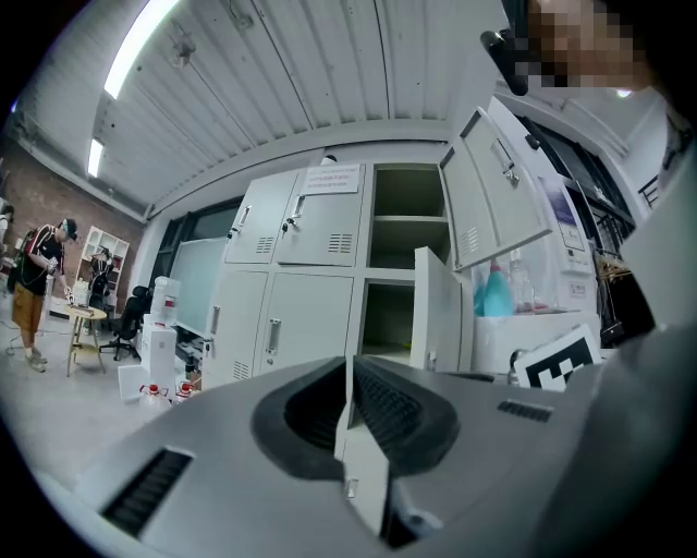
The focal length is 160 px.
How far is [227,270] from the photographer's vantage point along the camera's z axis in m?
0.567

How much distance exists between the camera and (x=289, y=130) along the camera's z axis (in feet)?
4.077

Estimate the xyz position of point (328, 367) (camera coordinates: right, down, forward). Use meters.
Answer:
(-0.013, 0.053, 0.091)

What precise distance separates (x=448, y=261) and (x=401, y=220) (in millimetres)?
234

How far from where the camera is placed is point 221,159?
1.499 m

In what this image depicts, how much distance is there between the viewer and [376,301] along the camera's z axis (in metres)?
0.818

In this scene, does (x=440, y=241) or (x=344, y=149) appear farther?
(x=344, y=149)

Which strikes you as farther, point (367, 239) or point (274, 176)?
point (274, 176)

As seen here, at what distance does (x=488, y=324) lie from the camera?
0.961 ft

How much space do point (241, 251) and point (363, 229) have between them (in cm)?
47.8

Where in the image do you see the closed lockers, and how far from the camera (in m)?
(295, 316), 0.458 m

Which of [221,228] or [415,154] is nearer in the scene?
[415,154]

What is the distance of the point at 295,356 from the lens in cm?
42.7

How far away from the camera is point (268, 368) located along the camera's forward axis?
43.2cm

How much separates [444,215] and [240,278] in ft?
2.750

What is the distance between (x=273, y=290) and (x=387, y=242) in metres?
0.485

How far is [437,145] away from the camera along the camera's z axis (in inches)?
42.08

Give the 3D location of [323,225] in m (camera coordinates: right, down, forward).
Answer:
(-0.083, -0.173, 0.512)
